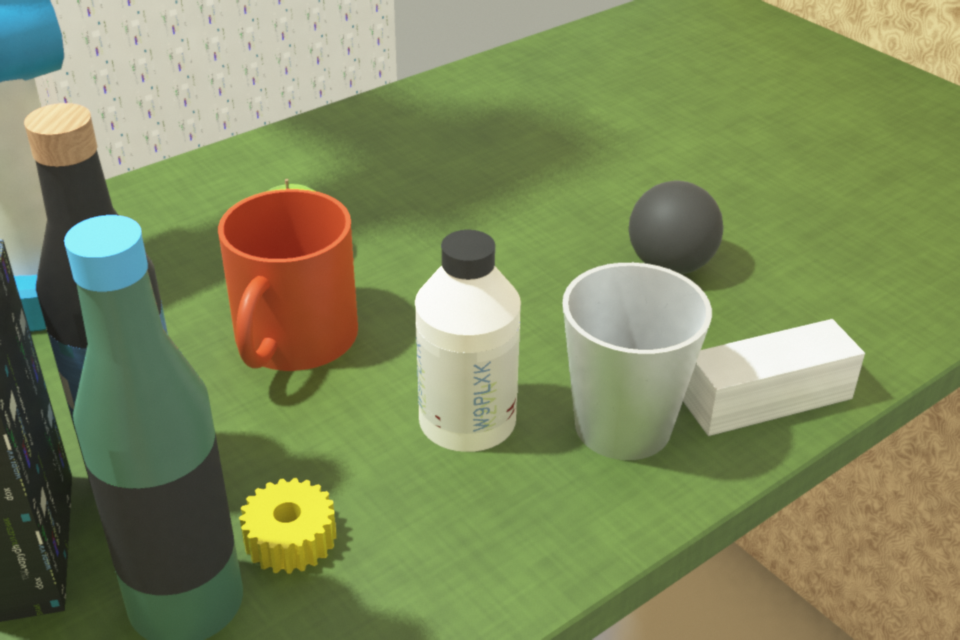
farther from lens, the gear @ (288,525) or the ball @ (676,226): The ball.
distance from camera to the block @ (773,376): 28 inches.
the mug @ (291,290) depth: 29 inches.
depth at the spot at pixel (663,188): 32 inches.
